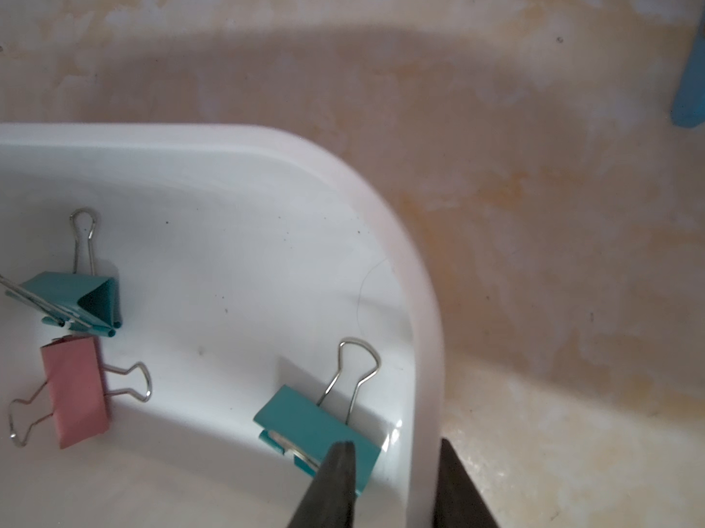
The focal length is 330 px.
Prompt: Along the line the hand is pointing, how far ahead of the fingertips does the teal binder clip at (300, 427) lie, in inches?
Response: 1.5 inches.

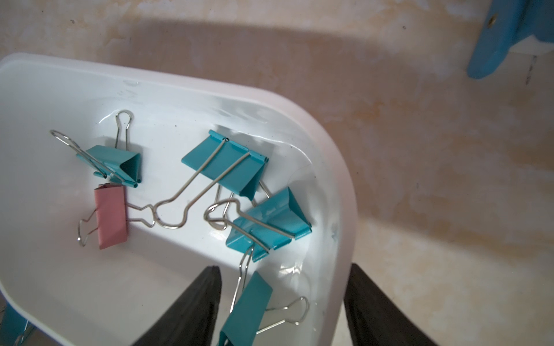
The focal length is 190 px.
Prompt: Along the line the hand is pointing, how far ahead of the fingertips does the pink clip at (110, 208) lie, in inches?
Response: 3.3 inches.

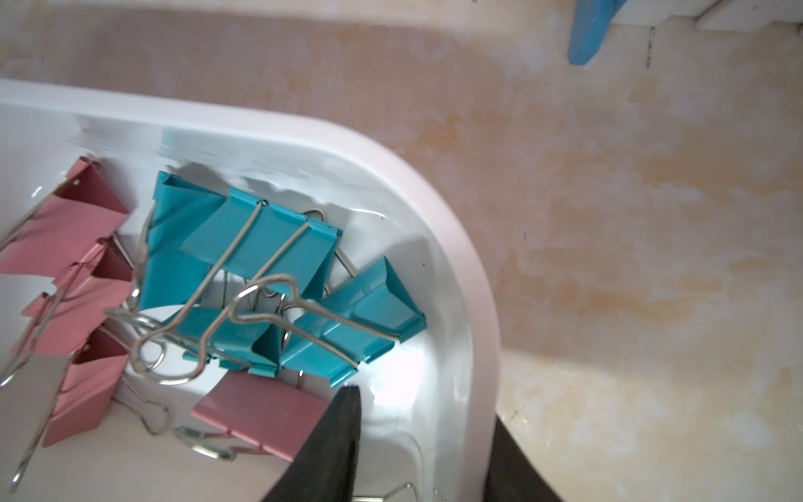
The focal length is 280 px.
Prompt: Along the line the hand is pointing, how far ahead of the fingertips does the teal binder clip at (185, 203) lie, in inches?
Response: 2.5 inches.

